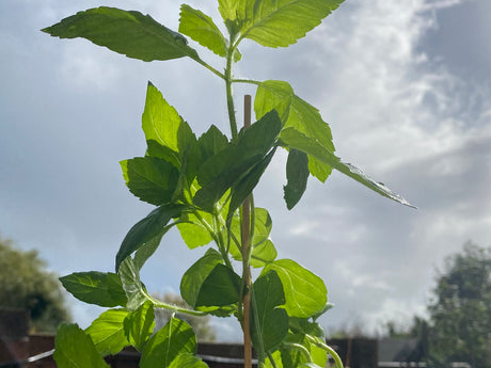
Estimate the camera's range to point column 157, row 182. 0.412m
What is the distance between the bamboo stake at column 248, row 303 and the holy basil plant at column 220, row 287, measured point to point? 0.017m
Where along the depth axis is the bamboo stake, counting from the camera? 0.409m
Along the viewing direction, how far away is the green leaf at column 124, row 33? 0.405m
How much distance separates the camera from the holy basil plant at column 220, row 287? 0.401m
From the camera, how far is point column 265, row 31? 0.429m
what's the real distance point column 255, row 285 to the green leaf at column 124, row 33 0.129m
